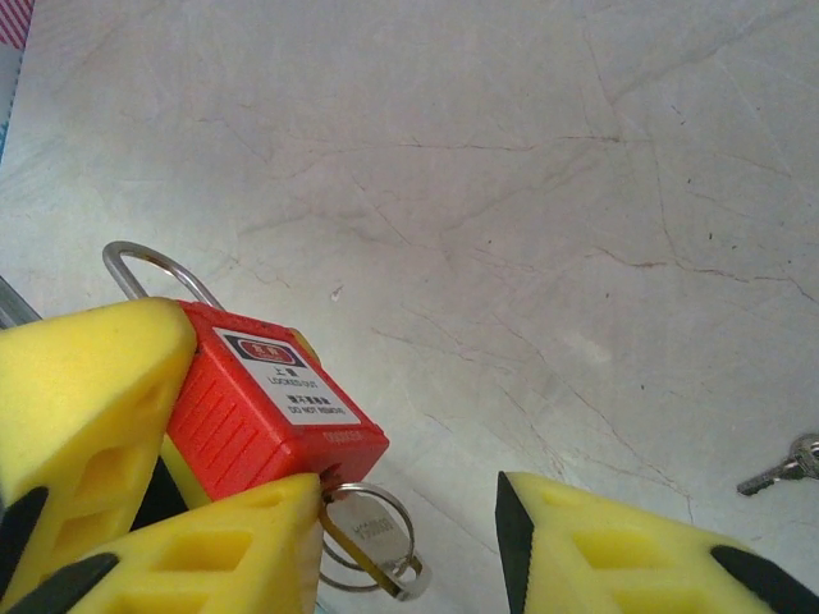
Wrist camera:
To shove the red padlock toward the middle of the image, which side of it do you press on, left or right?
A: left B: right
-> A
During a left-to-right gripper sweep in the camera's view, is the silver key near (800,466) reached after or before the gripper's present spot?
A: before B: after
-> B
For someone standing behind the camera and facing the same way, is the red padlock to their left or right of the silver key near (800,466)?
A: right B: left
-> B
